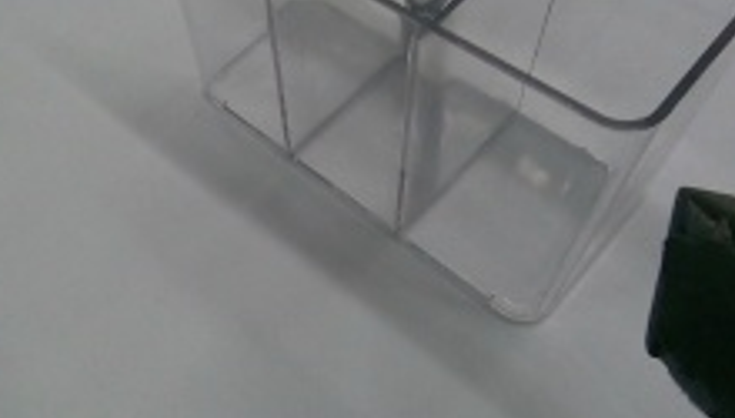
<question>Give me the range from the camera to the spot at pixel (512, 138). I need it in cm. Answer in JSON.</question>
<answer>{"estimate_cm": 14}</answer>
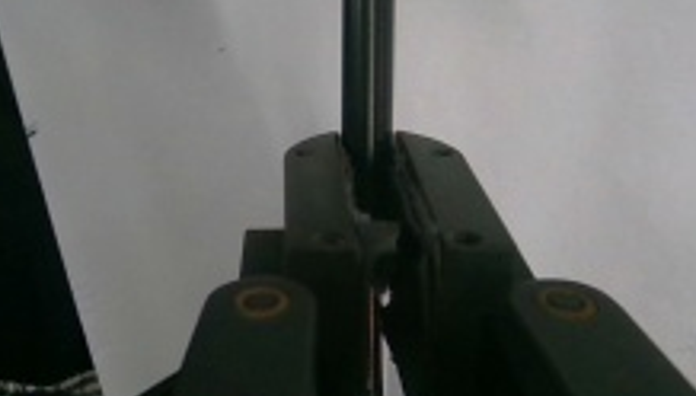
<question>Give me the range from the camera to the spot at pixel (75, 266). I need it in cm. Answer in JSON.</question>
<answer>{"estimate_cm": 19}</answer>
